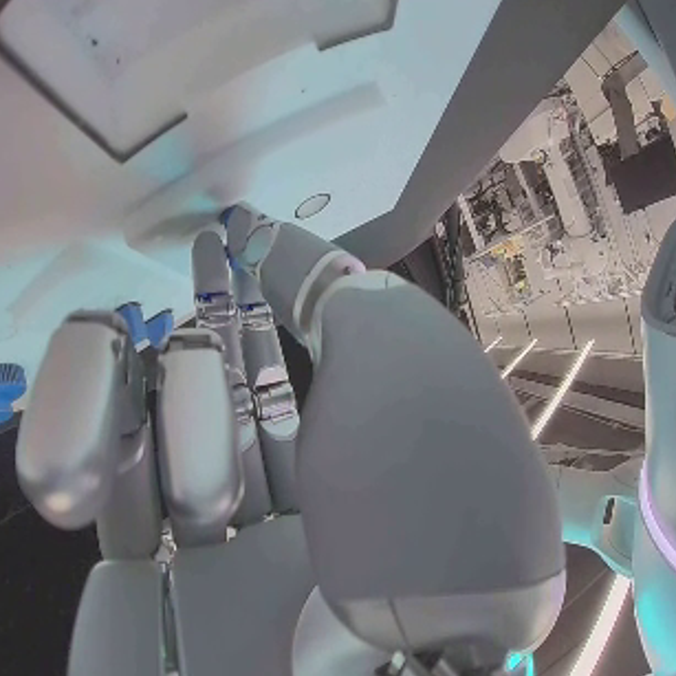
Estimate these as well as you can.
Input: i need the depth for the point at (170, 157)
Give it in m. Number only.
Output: 0.078
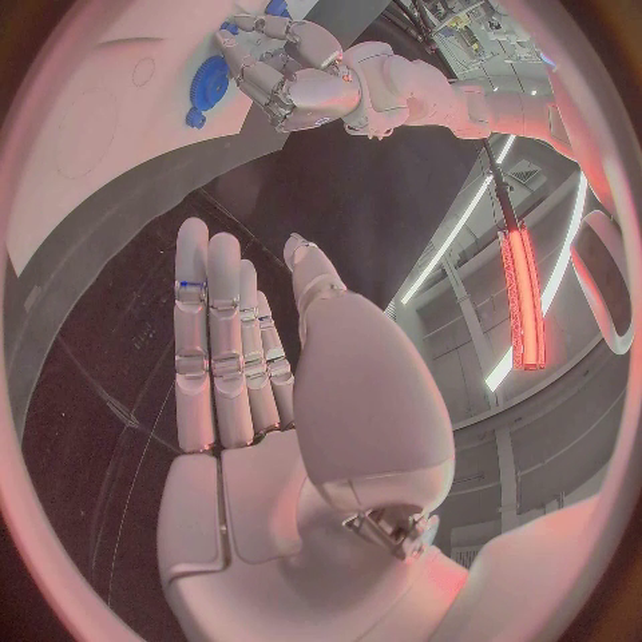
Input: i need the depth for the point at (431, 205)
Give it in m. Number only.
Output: 0.805
